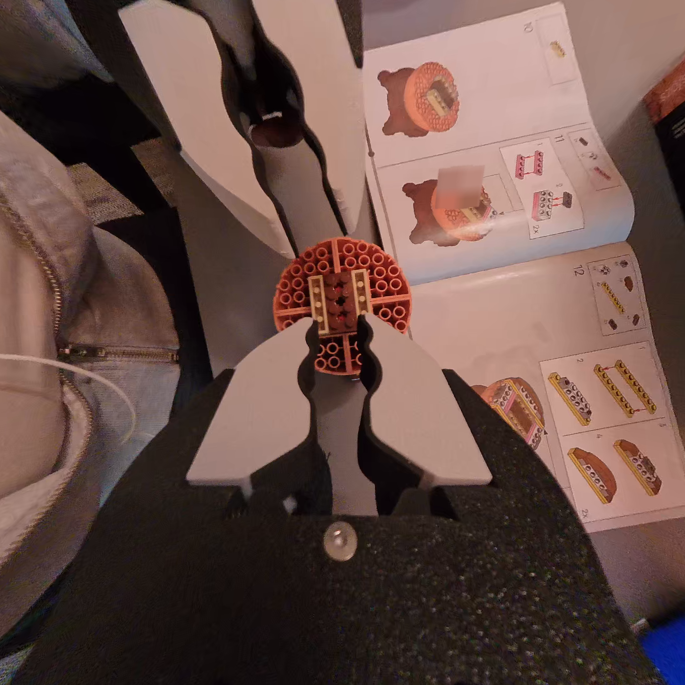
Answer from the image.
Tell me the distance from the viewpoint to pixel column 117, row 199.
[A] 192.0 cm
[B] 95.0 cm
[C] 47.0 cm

B

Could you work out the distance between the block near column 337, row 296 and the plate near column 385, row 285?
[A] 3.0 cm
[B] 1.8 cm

A

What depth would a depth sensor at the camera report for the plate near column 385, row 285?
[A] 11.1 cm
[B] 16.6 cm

B

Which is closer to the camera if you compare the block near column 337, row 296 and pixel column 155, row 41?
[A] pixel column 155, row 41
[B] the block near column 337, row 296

A

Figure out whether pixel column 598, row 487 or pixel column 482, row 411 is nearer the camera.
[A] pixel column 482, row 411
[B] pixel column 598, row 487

A

